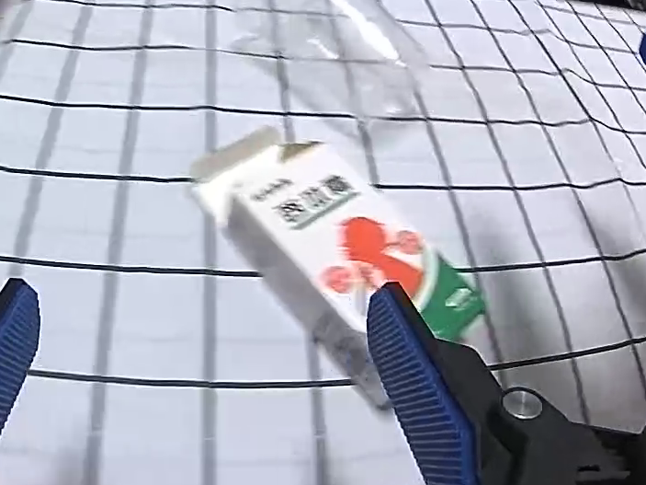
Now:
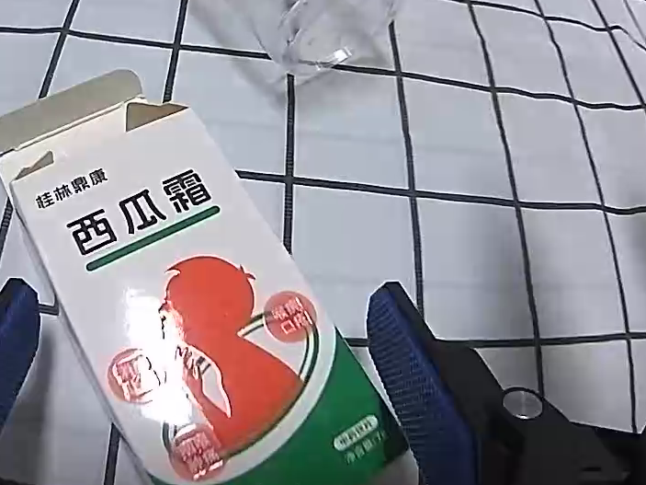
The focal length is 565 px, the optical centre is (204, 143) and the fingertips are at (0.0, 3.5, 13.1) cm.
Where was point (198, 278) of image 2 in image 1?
[355, 228]
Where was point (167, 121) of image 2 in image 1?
[311, 151]
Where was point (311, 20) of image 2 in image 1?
[368, 91]
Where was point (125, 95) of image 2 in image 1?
[273, 141]
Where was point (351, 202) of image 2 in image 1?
[414, 196]
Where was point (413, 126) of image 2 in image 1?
[442, 149]
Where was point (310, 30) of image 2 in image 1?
[368, 97]
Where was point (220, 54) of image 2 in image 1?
[315, 117]
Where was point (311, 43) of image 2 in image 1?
[370, 105]
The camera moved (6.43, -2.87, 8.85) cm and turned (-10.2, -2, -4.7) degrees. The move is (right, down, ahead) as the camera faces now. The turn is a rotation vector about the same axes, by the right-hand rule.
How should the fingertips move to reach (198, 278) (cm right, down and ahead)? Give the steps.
In image 1: (355, 228)
Lens distortion: small
Without the rotation = (355, 228) rotated by (10.2, 2, 4.7) degrees = (371, 140)
Disparity in x = 371 - 198 = 173 px
Pixels from centre = 371 - 204 = 167 px
Depth = (focal length * move right - pixels from centre * move ahead) / disparity = (565 * 6.43 - 167 * 8.85) / 173 = (3632.95 - 1477.95) / 173 = 2155 / 173 = 12.5 cm
Right of the camera = (x - centre x) * depth / focal length = (198 - 204) * 12.5 / 565 = -0.1 cm
Down from the camera = (y - centre y) * depth / focal length = (278 - 143) * 12.5 / 565 = 3.0 cm
Offset = (right, down, depth) - fingertips = (-0.1, 3.0, 12.5) - (0.0, 3.5, 13.1) = (-0.1, -0.5, -0.6) cm
Between the fingers? yes
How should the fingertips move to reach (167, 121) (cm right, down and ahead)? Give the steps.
In image 1: (311, 151)
Lens distortion: small
Without the rotation = (311, 151) rotated by (10.2, 2, 4.7) degrees = (336, 59)
Disparity in x = 336 - 167 = 169 px
Pixels from centre = 336 - 204 = 132 px
Depth = (focal length * move right - pixels from centre * move ahead) / disparity = (565 * 6.43 - 132 * 8.85) / 169 = (3632.95 - 1168.2) / 169 = 2464.75 / 169 = 14.6 cm
Right of the camera = (x - centre x) * depth / focal length = (167 - 204) * 14.6 / 565 = -1.0 cm
Down from the camera = (y - centre y) * depth / focal length = (121 - 143) * 14.6 / 565 = -0.6 cm
Offset = (right, down, depth) - fingertips = (-1.0, -0.6, 14.6) - (0.0, 3.5, 13.1) = (-1.0, -4.1, 1.5) cm
Between the fingers? no
